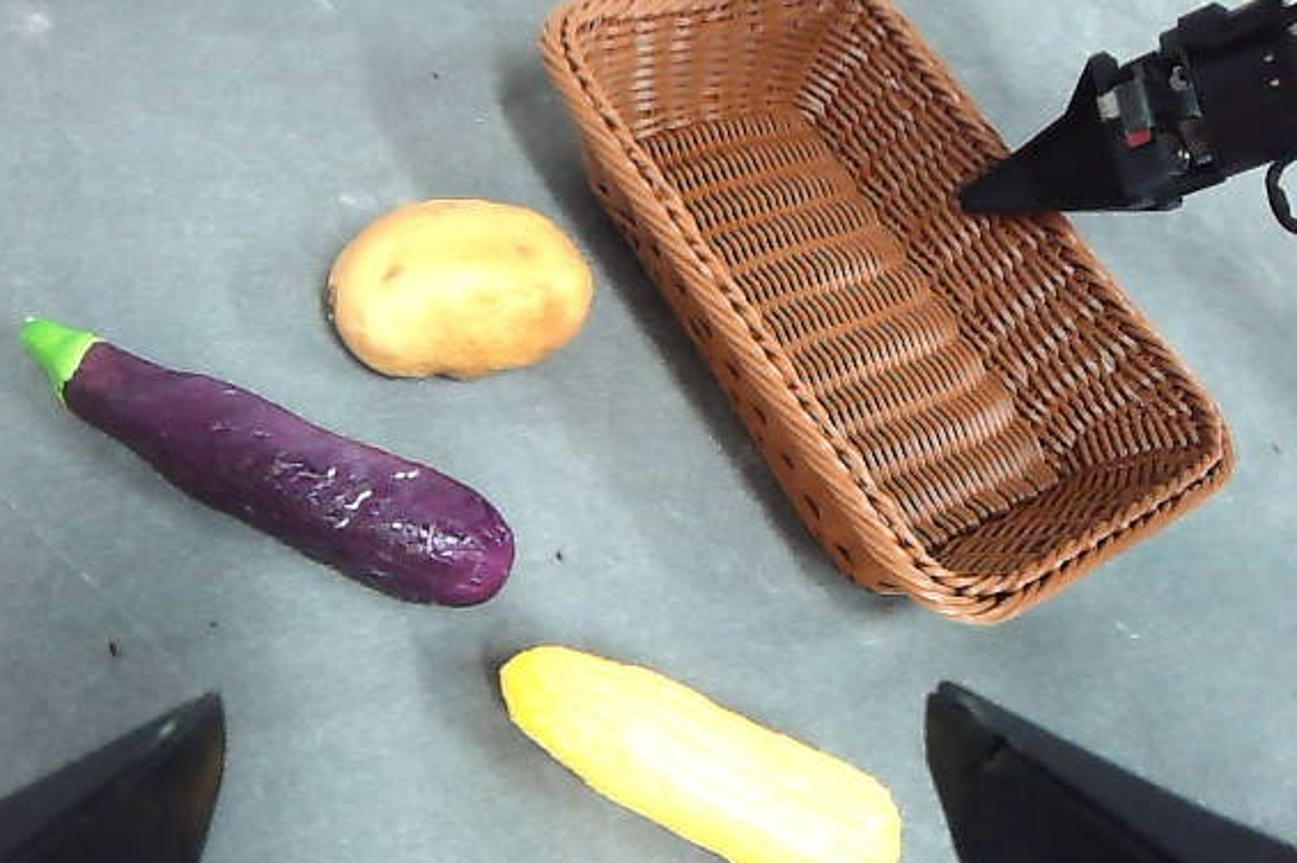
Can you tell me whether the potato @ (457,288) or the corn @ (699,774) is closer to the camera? The corn
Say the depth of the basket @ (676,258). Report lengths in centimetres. Roughly 38.3 cm
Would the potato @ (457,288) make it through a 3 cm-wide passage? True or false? False
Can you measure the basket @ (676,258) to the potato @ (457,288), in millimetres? Roughly 83 mm
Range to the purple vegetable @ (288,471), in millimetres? Roughly 315 mm
